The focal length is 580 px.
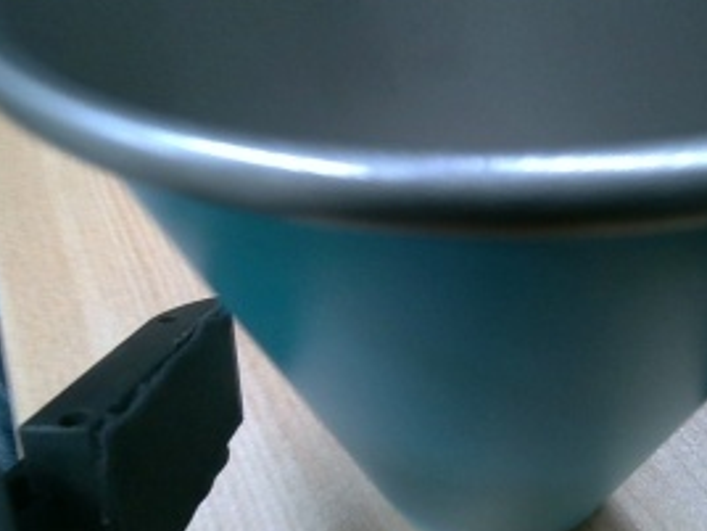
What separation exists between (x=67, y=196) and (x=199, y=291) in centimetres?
7.6

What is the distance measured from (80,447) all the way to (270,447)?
0.280 ft

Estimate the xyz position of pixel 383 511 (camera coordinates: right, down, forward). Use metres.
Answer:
(0.007, 0.055, 0.127)

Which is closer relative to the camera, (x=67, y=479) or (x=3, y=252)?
(x=67, y=479)

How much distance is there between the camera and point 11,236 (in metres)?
0.210

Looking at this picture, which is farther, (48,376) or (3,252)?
(3,252)

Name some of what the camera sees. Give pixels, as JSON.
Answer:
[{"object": "cup", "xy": [468, 357]}]

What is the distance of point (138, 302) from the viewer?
0.181 meters

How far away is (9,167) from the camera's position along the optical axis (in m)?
0.236

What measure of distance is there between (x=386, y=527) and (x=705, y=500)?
70mm

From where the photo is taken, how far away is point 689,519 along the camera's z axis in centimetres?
11.2

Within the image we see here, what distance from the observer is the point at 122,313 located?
17.9 centimetres

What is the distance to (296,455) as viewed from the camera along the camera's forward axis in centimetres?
14.0

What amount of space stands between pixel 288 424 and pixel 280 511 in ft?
0.069

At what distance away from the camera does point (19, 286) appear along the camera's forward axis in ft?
0.637

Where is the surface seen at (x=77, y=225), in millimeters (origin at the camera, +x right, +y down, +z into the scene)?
(-92, -13, 208)

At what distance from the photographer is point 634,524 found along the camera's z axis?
0.114 metres
